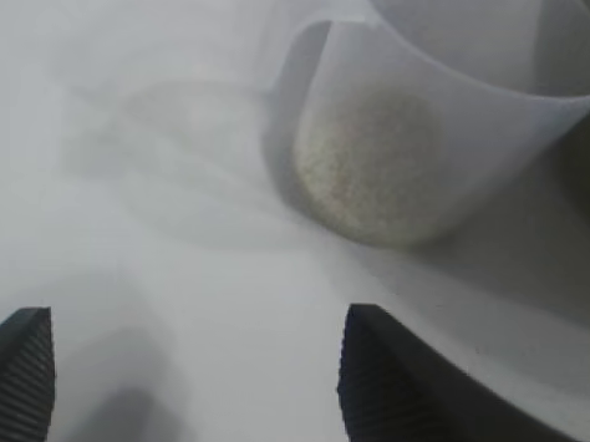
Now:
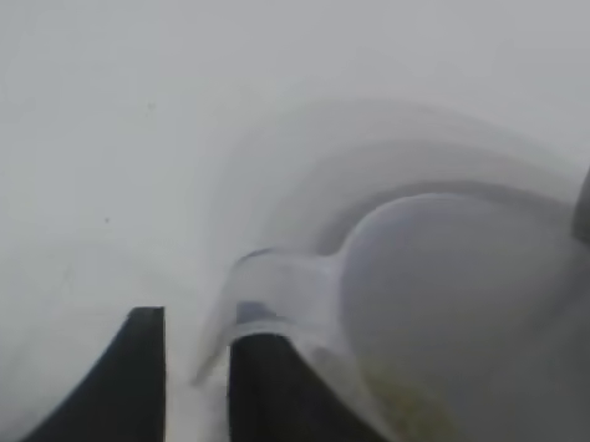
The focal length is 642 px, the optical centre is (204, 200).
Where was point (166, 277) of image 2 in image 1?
[195, 11]
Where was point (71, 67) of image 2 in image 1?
out of view
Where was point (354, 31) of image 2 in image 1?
out of view
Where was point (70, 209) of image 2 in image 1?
out of view
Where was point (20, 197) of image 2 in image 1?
out of view
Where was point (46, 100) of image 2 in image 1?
out of view
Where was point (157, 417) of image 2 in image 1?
on the gripper
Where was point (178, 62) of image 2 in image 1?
out of view
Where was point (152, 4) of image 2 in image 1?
out of view
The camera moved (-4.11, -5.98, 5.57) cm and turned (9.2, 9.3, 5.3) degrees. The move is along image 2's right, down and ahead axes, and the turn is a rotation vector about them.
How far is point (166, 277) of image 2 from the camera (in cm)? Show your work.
In image 1: (195, 11)
Lens distortion: small
With the camera's turn undone = (195, 11) rotated by (-9.2, -9.3, -5.3) degrees = (79, 123)
Disparity in y = 123 - 277 = -154 px
Pixels from centre = 123 - 200 = -77 px
Depth = (focal length · move down - pixels from centre · move ahead) / disparity = (642 · (-5.98) - (-77) · 5.57) / (-154) = (-3839.16 - (-428.89)) / (-154) = -3410.27 / (-154) = 22.1 cm
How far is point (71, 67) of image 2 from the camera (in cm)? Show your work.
In image 1: out of view, so can't triangulate
Depth ≈ 29.5 cm
